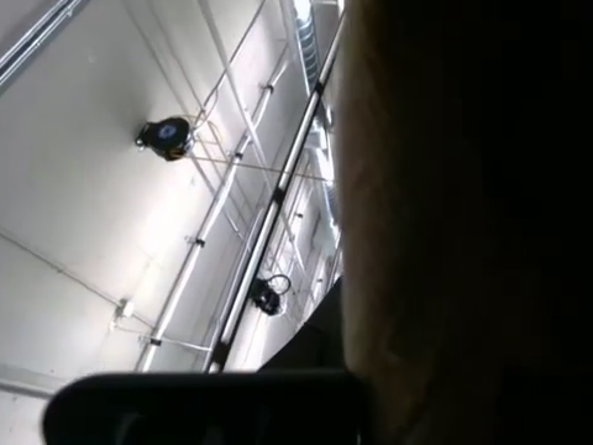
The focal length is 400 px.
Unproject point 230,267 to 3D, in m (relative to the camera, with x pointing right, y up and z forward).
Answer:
(-0.698, -0.486, 4.370)

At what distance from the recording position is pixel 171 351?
3.59 metres

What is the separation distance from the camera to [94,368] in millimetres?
2831

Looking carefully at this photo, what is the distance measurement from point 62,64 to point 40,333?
4.987ft

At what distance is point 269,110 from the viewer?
4.59 meters

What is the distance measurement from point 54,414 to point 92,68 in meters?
2.85

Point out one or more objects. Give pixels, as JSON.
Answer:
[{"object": "beige fabric cap", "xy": [521, 211]}]

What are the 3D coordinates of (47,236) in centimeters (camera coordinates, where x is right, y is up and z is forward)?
(-140.2, -8.1, 236.0)

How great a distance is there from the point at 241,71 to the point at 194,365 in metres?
2.89

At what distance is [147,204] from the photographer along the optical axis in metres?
3.09

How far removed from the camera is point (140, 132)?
2903 millimetres

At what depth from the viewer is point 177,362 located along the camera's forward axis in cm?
369.1

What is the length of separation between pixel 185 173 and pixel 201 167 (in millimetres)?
215

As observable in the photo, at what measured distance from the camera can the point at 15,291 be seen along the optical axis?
223.2 centimetres

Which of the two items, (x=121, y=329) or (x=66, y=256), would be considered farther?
(x=121, y=329)

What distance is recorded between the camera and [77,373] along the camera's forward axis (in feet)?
8.87

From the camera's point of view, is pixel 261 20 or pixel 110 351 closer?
pixel 110 351

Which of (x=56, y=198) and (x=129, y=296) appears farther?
(x=129, y=296)
